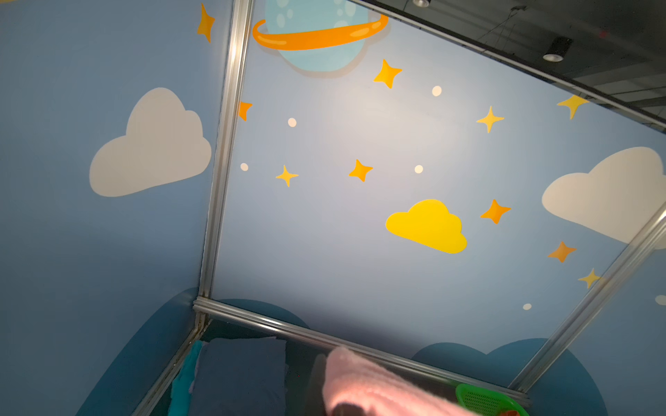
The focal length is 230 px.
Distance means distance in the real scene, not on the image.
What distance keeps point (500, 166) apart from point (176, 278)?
0.89m

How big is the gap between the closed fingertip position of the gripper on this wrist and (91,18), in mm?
427

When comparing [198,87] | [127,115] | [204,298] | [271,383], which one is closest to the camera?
[127,115]

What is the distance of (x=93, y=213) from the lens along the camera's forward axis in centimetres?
34.0

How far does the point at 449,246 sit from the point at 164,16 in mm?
808

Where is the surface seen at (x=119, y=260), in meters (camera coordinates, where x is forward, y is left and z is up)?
(0.409, 0.370, -0.078)

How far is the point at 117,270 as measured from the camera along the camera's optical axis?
1.345ft

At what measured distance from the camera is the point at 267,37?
0.54m

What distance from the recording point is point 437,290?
2.507ft

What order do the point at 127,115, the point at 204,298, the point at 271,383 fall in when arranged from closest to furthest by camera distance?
1. the point at 127,115
2. the point at 271,383
3. the point at 204,298

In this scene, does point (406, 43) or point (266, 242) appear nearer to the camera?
point (406, 43)

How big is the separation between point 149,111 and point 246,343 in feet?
1.85

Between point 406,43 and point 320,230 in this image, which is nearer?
point 406,43

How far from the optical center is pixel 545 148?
23.61 inches

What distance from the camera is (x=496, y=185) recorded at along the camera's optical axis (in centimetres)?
63.8

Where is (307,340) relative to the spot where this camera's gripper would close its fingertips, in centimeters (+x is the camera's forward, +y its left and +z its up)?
(69.1, 7.6, -35.4)

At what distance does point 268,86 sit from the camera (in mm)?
578

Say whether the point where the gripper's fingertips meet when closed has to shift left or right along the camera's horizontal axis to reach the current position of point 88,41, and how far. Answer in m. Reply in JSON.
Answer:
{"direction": "left", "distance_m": 0.287}

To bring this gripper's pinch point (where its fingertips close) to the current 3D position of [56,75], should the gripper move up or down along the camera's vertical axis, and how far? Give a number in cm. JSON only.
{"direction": "up", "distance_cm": 19.3}

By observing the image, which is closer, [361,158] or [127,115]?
[127,115]

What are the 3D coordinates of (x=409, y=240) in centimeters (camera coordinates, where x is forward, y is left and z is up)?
(70.7, -24.1, -7.9)

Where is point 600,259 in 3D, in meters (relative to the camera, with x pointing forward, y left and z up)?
(0.696, -0.811, -0.130)

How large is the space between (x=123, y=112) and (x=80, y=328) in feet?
1.05

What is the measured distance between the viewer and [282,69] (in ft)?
1.85

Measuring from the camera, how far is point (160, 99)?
1.323 feet

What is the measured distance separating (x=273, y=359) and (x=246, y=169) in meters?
0.50

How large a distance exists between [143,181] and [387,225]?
58.1 cm
